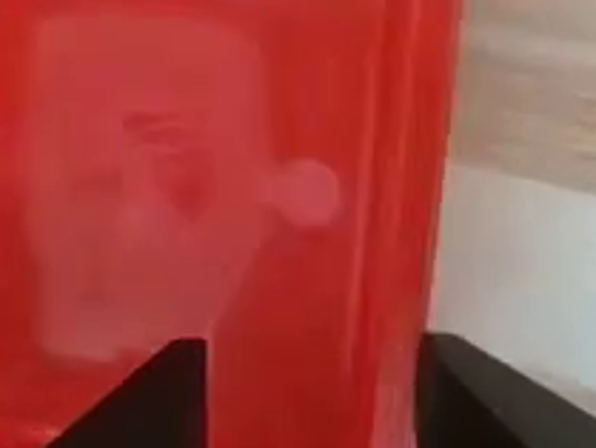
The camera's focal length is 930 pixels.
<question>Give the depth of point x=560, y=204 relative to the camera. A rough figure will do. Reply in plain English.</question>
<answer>The distance between the lens and point x=560, y=204 is 17 cm.</answer>
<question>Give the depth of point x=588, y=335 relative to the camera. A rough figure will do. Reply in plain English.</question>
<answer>The distance between the lens and point x=588, y=335 is 18 cm.</answer>
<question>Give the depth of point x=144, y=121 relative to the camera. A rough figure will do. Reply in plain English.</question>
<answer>The distance between the lens and point x=144, y=121 is 18 cm.</answer>
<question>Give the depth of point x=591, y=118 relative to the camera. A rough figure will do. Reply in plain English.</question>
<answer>The distance between the lens and point x=591, y=118 is 17 cm.</answer>
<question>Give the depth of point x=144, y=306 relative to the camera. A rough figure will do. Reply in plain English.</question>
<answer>The distance between the lens and point x=144, y=306 is 19 cm.</answer>
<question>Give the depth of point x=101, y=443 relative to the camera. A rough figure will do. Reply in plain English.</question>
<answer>The distance between the lens and point x=101, y=443 is 7 cm.</answer>
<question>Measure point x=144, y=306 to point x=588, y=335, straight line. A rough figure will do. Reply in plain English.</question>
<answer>The straight-line distance between point x=144, y=306 and point x=588, y=335 is 9 cm.</answer>
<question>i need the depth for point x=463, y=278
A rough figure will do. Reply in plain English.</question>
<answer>The camera sees point x=463, y=278 at a depth of 18 cm.</answer>
